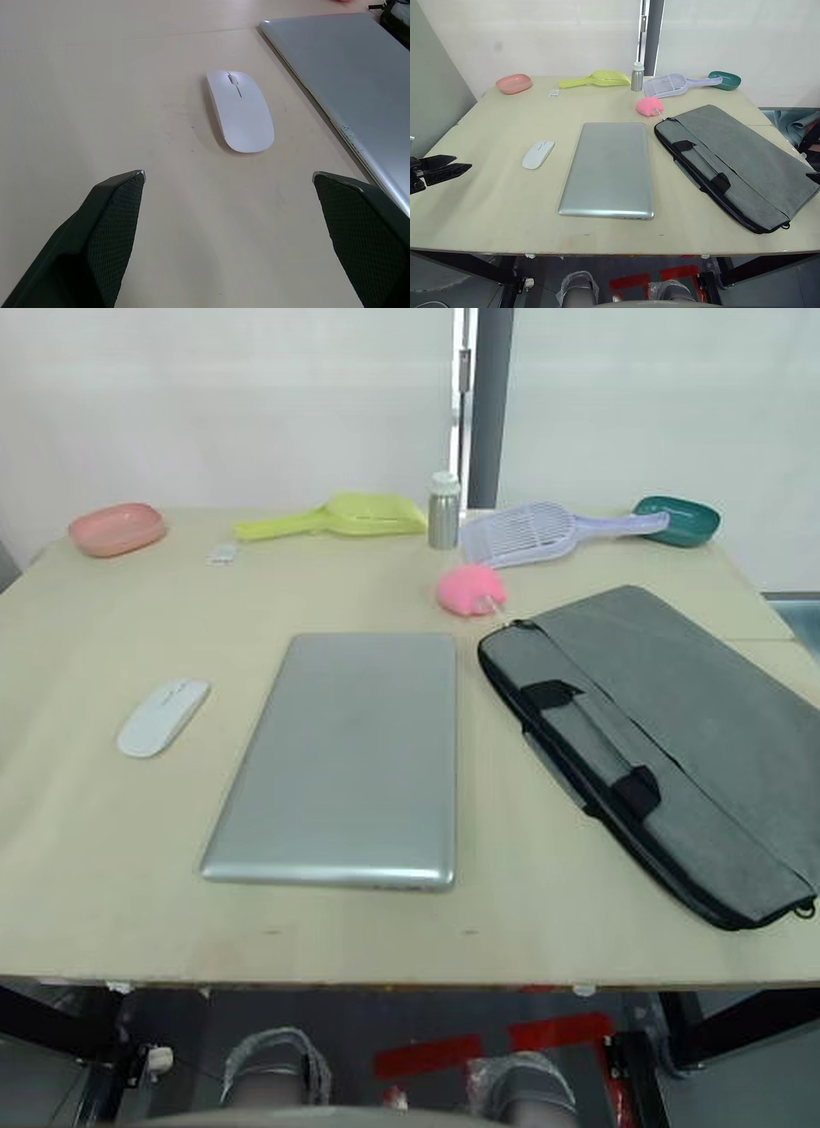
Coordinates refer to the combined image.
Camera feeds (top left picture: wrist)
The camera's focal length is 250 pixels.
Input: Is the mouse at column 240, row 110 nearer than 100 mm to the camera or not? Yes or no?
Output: no
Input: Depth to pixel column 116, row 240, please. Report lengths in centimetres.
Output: Roughly 7.2 cm from the viewpoint.
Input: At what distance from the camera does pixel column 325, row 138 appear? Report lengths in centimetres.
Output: 25.7 cm.
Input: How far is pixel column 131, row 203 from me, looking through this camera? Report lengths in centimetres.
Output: Maybe 8.6 cm.
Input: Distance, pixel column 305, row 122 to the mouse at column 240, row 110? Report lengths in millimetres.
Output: Straight line: 73 mm.
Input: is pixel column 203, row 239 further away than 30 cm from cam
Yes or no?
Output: no
